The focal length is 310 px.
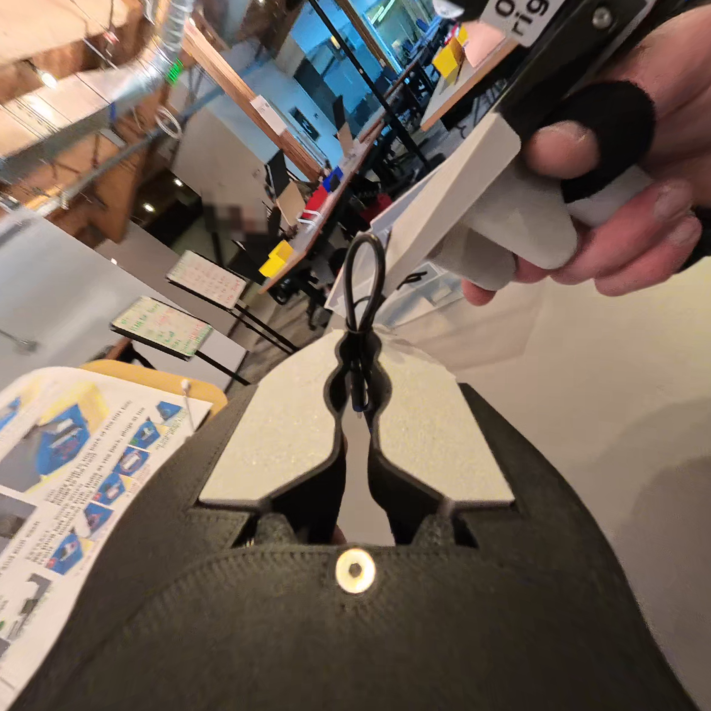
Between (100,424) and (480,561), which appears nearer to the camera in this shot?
(480,561)

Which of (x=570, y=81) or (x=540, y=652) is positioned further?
(x=570, y=81)

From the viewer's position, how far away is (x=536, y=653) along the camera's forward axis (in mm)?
41

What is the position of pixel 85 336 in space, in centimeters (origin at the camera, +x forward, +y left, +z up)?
(370.9, 318.1, 21.6)

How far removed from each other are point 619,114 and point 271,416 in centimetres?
14.2

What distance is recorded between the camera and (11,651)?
0.25m

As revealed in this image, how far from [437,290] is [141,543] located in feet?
1.37

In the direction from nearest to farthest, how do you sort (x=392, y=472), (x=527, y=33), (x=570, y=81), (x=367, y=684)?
(x=367, y=684) < (x=392, y=472) < (x=570, y=81) < (x=527, y=33)

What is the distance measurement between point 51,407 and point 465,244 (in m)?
0.48

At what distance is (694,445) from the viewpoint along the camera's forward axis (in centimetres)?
18.2

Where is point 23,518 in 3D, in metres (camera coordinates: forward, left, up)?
(0.302, 0.319, -0.157)

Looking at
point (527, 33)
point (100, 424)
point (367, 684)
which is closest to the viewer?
point (367, 684)

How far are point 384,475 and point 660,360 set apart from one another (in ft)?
0.85

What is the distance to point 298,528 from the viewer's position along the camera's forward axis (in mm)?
72

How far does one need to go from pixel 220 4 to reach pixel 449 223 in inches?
200.61

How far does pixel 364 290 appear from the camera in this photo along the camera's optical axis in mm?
448

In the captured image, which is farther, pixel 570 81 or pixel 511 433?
pixel 570 81

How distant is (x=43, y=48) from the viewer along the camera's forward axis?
8.157 ft

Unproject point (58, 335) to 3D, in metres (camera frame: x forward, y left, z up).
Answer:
(3.554, 3.360, 0.220)

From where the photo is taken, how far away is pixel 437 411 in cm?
8.3

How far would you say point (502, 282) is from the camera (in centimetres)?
15.8

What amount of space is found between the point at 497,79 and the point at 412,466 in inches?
68.62

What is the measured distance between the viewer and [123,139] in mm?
4613
